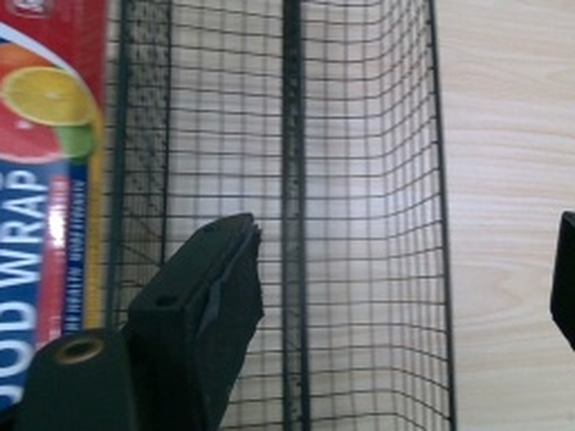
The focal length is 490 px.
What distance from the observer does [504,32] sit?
1.222 ft

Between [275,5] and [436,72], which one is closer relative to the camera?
[436,72]

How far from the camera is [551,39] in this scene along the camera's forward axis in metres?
0.38

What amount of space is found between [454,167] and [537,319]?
130 mm

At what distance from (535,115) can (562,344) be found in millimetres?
180

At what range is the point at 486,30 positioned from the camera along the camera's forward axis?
37.0cm

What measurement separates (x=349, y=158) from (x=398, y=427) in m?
0.18

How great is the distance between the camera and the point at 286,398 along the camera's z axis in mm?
301

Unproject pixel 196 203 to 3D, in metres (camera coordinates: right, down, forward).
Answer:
(-0.056, -0.008, 0.319)

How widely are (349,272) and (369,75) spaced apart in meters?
0.14

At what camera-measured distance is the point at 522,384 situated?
0.33 metres

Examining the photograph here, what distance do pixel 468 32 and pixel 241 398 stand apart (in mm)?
314

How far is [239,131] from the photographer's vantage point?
1.083 feet

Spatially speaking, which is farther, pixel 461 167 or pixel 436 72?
pixel 461 167

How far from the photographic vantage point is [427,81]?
357mm

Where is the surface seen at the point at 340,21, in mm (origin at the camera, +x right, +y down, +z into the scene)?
(39, -142, 352)

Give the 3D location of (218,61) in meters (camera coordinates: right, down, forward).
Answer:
(-0.044, -0.103, 0.335)

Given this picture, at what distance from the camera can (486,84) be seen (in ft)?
1.19

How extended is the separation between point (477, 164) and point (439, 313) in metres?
0.12

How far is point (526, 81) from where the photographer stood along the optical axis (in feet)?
1.21
